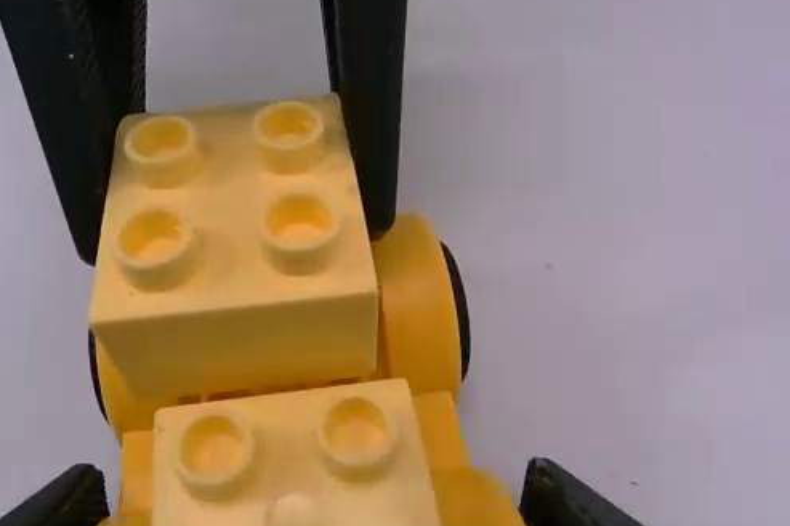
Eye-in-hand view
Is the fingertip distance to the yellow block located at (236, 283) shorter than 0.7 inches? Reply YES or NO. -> NO
